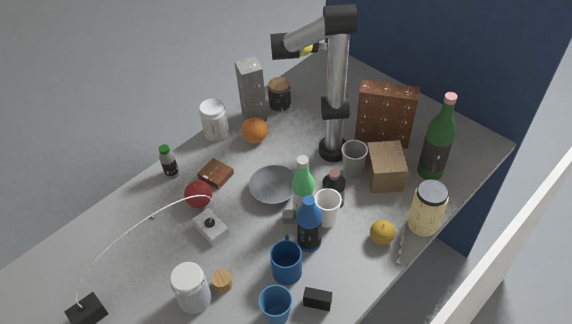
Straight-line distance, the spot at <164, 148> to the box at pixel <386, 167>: 0.64 meters.
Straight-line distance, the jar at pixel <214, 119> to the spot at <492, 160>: 0.86 meters.
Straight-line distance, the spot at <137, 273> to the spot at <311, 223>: 0.48 meters.
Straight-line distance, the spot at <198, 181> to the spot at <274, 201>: 0.22 meters.
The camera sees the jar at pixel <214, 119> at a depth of 1.53 meters.
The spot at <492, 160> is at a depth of 1.51 meters.
